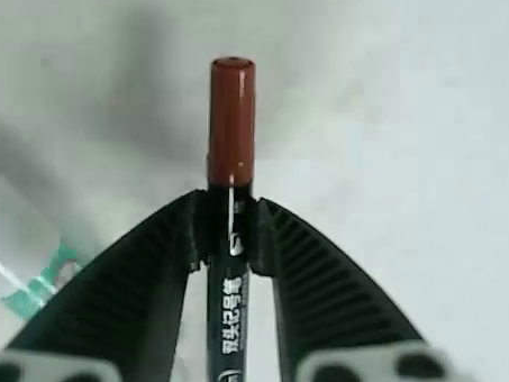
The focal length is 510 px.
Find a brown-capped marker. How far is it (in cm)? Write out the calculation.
Pixel: (230, 115)
Edge pixels: (230, 186), (233, 57)
Apparent span = √((233 − 230)² + (186 − 57)²) = 129 px
Actual span ≈ 3.0 cm
Distance = focal length × actual span ÷ apparent span = 510 × 3.0 ÷ 129 = 11.9 cm
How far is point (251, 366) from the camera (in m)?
0.179
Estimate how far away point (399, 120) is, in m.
0.160
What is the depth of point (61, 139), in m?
0.126
